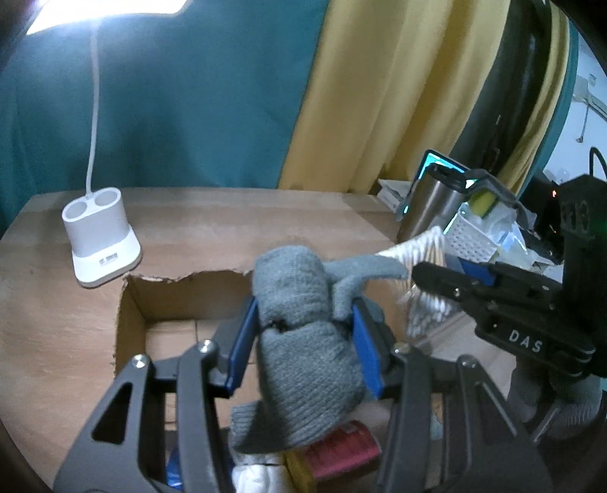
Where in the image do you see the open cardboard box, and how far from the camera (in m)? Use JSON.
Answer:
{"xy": [133, 303], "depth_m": 0.158}

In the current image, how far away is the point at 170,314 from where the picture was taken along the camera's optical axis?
0.196 m

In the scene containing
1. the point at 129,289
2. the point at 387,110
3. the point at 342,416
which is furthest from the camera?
the point at 387,110

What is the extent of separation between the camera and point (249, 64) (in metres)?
0.271

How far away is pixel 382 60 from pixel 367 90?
6.9cm

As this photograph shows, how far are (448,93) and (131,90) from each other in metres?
0.634

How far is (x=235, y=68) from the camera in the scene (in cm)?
26.9

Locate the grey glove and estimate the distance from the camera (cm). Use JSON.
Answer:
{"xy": [304, 334], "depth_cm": 9.2}

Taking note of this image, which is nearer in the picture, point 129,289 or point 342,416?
point 342,416

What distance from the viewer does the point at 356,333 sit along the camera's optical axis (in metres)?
0.099

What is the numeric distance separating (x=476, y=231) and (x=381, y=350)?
35.0 cm

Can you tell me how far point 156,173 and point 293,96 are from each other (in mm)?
283

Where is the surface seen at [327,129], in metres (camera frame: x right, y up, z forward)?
(0.048, 0.214, 0.391)

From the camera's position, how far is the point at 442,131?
449mm

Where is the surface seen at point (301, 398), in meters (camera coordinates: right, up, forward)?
(0.000, -0.063, 0.081)

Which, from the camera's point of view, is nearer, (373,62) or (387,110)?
(373,62)

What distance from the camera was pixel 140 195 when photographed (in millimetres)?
347

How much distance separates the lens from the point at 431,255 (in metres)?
0.163

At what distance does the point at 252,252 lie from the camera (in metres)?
0.318
